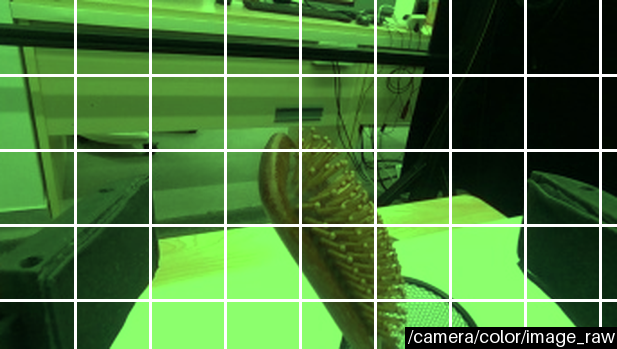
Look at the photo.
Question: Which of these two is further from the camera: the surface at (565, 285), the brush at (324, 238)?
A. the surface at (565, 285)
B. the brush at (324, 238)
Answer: B

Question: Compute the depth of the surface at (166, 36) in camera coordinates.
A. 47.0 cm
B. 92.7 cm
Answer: B

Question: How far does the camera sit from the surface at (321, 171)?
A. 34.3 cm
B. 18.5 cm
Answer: B

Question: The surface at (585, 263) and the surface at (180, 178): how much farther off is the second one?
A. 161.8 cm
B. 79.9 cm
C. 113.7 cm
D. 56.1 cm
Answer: A

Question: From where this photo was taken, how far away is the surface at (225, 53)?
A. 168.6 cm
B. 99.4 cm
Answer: B

